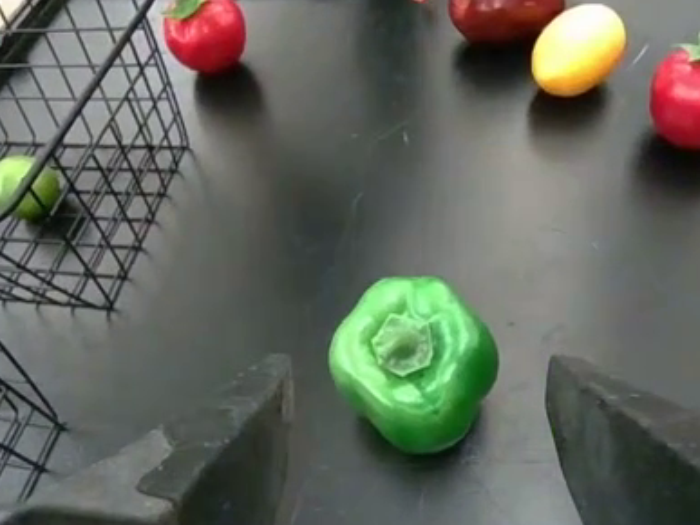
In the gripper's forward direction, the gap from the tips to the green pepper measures 13.7 centimeters.
